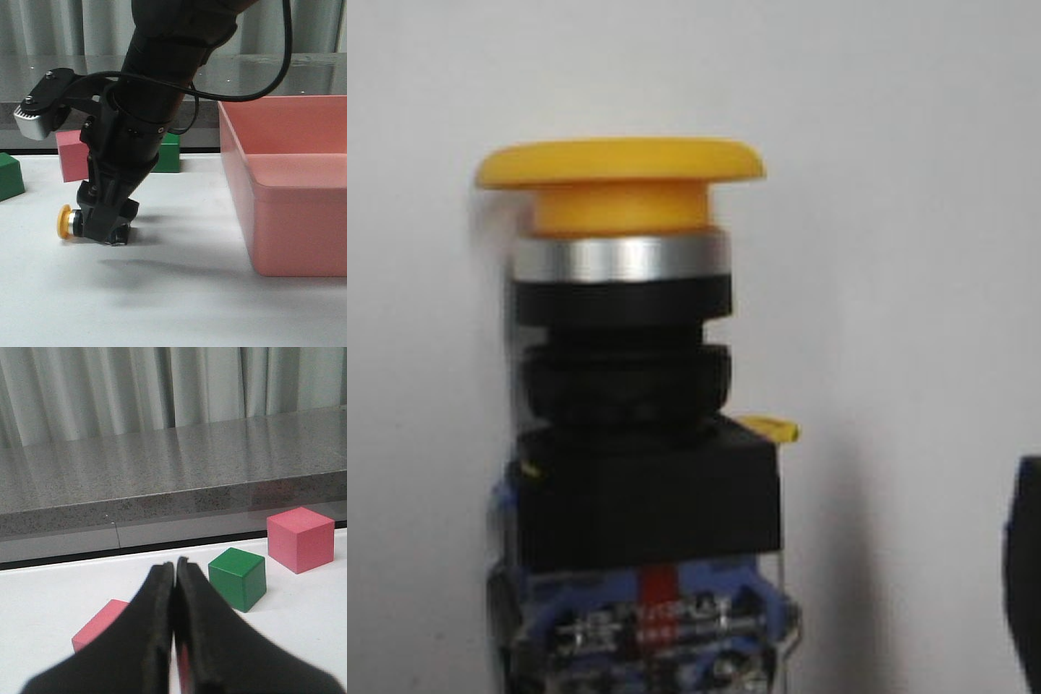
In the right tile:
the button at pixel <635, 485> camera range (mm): 123
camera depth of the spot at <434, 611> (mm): 143
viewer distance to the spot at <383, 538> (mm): 141
